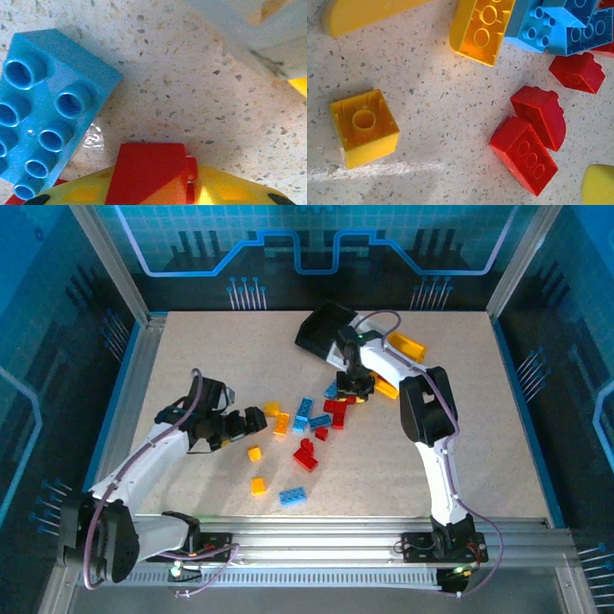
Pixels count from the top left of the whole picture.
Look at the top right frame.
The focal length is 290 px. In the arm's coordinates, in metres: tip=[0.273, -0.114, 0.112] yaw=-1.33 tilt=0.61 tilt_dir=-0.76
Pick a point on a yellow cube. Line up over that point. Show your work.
Yellow cube: pixel (364, 127)
Where the gripper would land: (361, 108)
Offset right in the picture ≈ 0.001 m
Offset up in the picture ≈ -0.010 m
Picture right, in the arm's axes = (cos(yaw), sin(yaw)) = (cos(-1.33), sin(-1.33)) = (0.238, -0.971)
Picture up, in the arm's axes = (-sin(yaw), cos(yaw)) = (0.971, 0.238)
Move = offset right * picture right + offset up * picture up = 0.001 * (0.238, -0.971) + (-0.010) * (0.971, 0.238) = (-0.009, -0.003) m
New position = tip + move = (0.273, -0.114) + (-0.009, -0.003) = (0.264, -0.117) m
Distance to move = sqrt((-0.009)^2 + (-0.003)^2) = 0.009 m
Lined up to begin with (within 0.02 m)? 0.009 < 0.02, so yes
